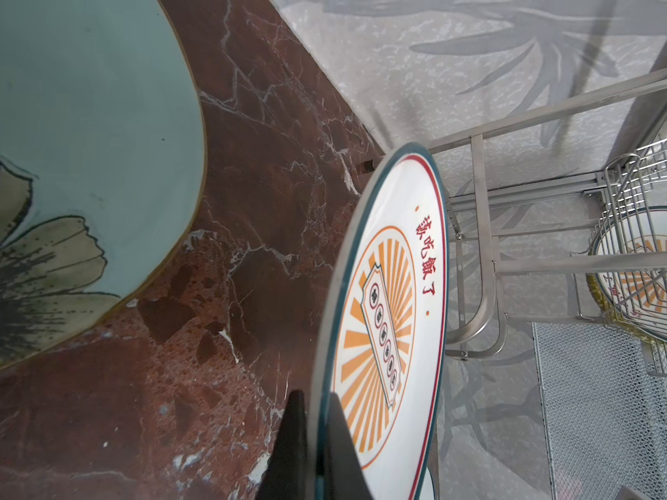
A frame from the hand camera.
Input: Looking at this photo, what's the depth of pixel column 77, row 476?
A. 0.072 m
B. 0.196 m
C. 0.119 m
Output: C.
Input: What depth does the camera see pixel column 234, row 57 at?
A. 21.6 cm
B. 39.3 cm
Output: A.
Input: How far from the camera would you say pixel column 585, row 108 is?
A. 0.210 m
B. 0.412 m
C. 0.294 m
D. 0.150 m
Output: C.
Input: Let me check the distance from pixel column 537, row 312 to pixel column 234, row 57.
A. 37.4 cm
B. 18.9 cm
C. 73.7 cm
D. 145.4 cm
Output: C.
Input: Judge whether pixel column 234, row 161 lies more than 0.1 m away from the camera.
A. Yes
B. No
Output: A.
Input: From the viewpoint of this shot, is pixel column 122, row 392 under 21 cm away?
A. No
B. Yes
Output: B.
